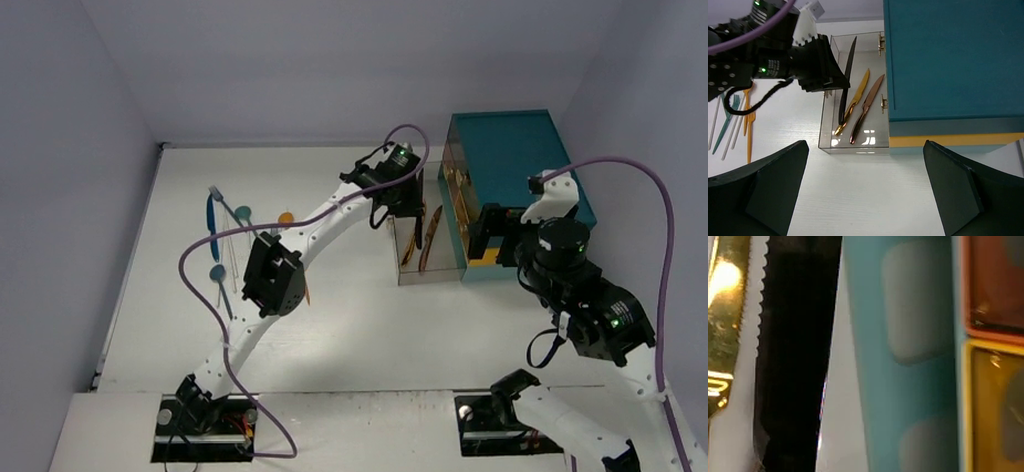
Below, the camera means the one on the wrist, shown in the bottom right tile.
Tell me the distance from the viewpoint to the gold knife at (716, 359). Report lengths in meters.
roughly 0.219 m

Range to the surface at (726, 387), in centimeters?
roughly 22.4 cm

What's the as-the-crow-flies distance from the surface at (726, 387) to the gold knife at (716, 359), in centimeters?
roughly 1.5 cm

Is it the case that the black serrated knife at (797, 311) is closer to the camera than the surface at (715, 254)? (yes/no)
yes

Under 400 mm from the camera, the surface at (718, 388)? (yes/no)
yes

